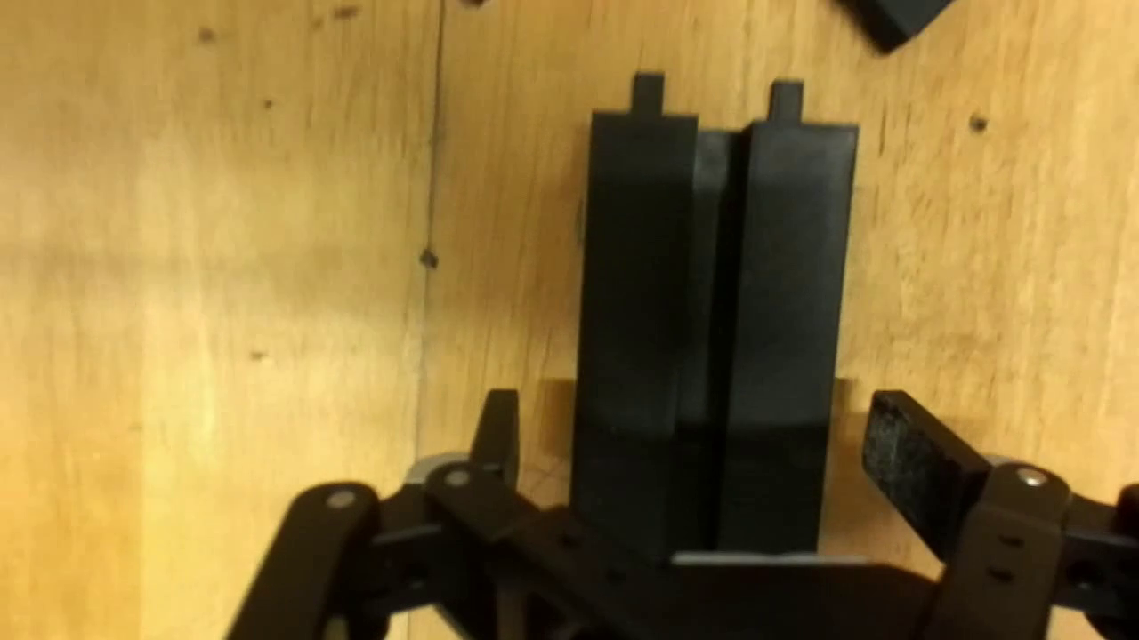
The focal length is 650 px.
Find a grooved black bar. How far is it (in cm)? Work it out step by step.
Pixel: (801, 163)
Opposite edges: (737, 317), (837, 326)
Size in pixels = √((837 - 737)² + (326 - 317)²) = 100 px
Actual size ≈ 2.4 cm
Distance = focal length × actual size / size in pixels = 650 × 2.4 / 100 = 15.6 cm
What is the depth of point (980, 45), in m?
0.17
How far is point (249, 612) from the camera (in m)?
0.08
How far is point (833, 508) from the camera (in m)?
0.18
